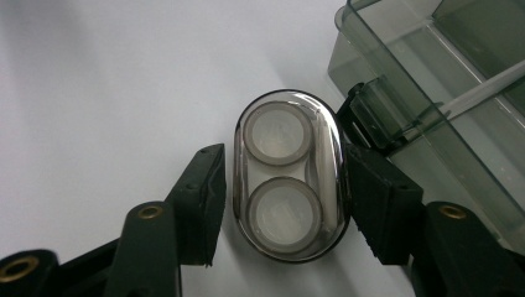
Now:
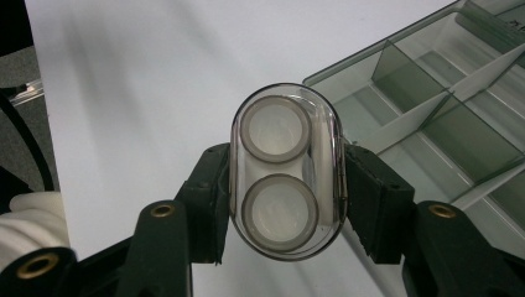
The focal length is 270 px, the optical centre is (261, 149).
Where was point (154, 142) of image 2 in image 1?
[108, 91]
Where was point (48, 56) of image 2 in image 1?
out of view
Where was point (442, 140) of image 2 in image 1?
out of view
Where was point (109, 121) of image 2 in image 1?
[42, 56]
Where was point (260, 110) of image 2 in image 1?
moved
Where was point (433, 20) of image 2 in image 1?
out of view
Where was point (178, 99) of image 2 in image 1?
[148, 30]
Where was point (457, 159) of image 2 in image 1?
out of view
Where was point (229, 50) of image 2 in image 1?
out of view
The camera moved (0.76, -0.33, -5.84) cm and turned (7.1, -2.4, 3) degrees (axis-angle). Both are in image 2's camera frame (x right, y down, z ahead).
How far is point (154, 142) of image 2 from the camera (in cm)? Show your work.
In image 1: (108, 91)
Lens distortion: small
With the camera's turn undone = (108, 91) rotated by (-7.1, 2.4, -3) degrees = (123, 134)
Disparity in x = 123 - 154 = -31 px
Pixels from centre = 123 - 261 = -138 px
Depth = (focal length * move right - pixels from centre * move ahead) / disparity = (270 * 0.76 - (-138) * (-5.84)) / (-31) = (205.2 - 805.92) / (-31) = -600.72 / (-31) = 19.4 cm
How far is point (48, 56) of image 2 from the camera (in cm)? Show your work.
In image 1: out of view, so can't triangulate
Depth ~ 24.4 cm
